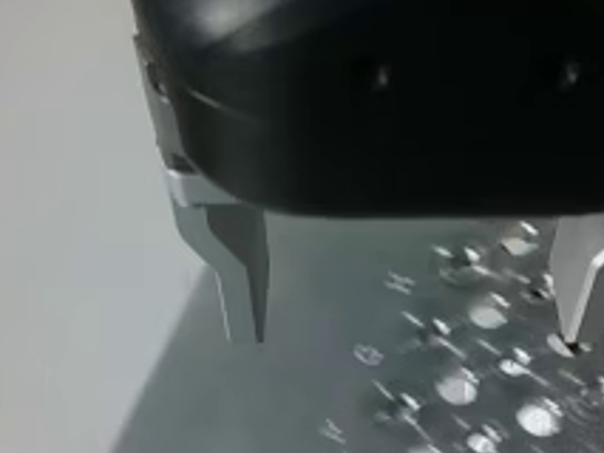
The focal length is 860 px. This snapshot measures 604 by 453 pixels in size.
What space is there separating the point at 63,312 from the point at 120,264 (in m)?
0.019

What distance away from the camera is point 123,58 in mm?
256

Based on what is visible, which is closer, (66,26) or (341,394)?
(341,394)

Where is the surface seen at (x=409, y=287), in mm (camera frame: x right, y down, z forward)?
(27, 15, 211)

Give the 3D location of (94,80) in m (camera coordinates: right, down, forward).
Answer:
(-0.059, -0.041, 0.255)

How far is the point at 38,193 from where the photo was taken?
244 mm

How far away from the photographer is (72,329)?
0.226 meters

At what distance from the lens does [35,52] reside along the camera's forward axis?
10.36 inches

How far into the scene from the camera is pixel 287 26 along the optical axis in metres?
0.077

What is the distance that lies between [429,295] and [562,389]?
39mm

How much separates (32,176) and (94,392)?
67 millimetres

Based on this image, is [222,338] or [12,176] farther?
[12,176]

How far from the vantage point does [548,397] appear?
194mm

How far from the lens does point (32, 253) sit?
0.237 m

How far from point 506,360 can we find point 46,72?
0.156m

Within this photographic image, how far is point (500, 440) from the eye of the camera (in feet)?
0.630

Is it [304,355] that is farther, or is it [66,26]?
[66,26]

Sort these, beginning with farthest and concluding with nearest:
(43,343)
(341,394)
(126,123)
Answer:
(126,123) > (43,343) > (341,394)

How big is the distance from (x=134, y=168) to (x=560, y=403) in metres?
0.128

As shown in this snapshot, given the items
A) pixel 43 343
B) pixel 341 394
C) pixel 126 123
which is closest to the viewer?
pixel 341 394

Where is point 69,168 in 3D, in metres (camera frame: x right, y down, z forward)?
(-0.064, -0.016, 0.245)

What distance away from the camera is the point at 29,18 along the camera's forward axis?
26.9cm

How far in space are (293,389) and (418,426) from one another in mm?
32
